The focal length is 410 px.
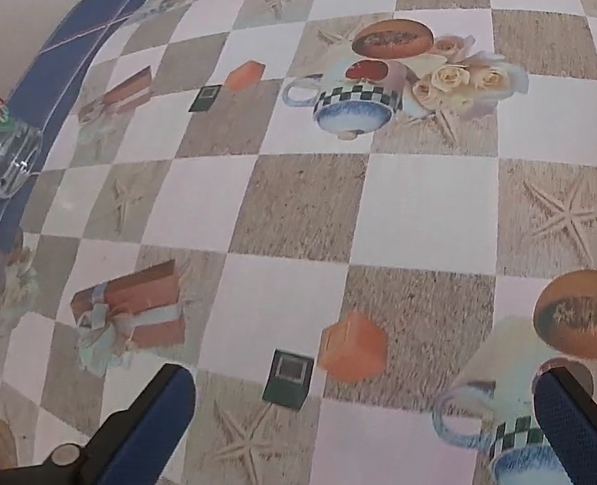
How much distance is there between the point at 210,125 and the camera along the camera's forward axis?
0.261 m

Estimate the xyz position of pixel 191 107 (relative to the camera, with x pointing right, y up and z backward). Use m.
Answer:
(-0.079, 0.096, -0.277)

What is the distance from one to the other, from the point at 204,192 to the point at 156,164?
0.056 m

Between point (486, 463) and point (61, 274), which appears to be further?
point (61, 274)

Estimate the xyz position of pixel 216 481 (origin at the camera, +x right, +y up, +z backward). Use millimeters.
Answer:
(-42, -111, -167)

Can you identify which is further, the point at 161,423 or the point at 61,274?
the point at 61,274

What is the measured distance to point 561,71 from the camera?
0.605ft

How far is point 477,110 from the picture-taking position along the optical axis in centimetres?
19.5

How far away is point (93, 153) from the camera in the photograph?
0.305m

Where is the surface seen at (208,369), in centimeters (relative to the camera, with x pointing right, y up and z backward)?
(-4.5, -6.1, -19.1)

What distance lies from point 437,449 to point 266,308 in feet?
0.327

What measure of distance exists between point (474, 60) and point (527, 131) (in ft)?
0.199

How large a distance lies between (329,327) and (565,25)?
0.235 meters

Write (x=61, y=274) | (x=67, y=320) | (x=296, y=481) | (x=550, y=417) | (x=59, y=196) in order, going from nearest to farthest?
(x=550, y=417), (x=296, y=481), (x=67, y=320), (x=61, y=274), (x=59, y=196)

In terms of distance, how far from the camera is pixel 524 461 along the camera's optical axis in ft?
0.407

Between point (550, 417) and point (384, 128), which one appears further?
point (384, 128)

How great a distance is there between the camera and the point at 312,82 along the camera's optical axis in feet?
0.800

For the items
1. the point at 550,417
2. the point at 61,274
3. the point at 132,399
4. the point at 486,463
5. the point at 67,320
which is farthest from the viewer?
the point at 61,274

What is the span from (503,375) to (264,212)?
141 millimetres

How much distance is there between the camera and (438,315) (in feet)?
0.532

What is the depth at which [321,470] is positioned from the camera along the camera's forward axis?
15.3cm

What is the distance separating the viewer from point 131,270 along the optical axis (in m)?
0.236

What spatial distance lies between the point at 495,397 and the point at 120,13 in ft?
1.819
